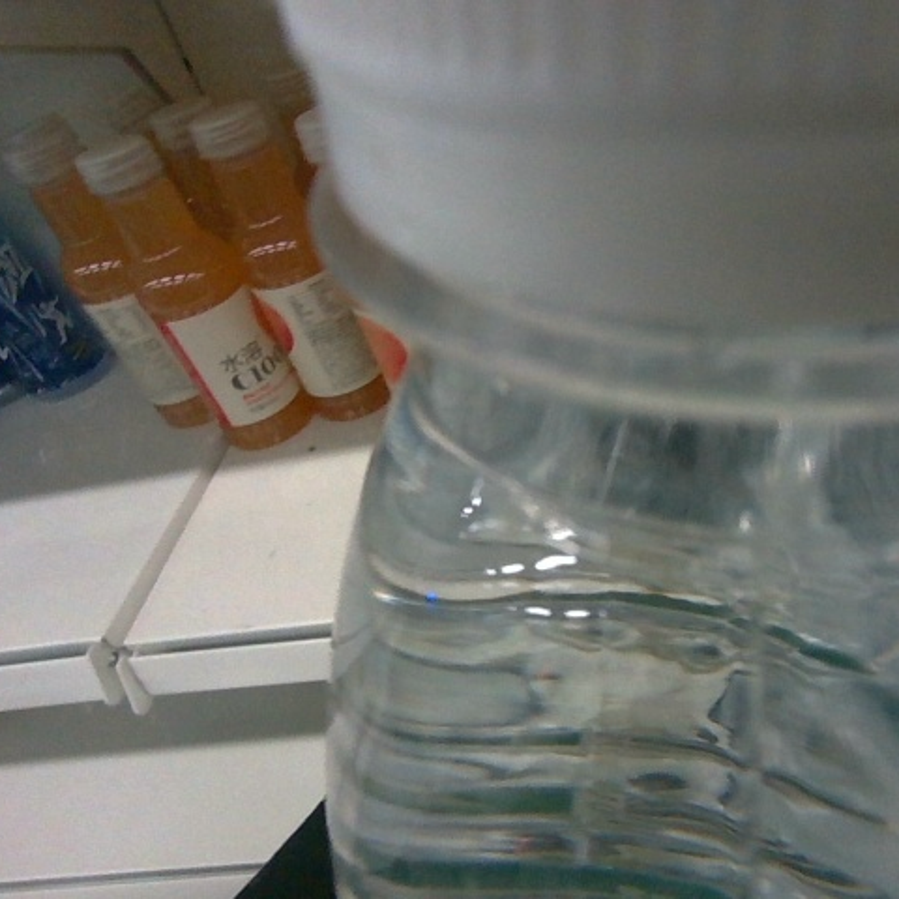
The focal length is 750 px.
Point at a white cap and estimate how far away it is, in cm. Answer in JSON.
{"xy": [120, 163], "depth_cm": 39.7}
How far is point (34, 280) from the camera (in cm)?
58.9
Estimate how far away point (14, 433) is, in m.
0.598
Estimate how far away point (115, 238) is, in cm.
46.1
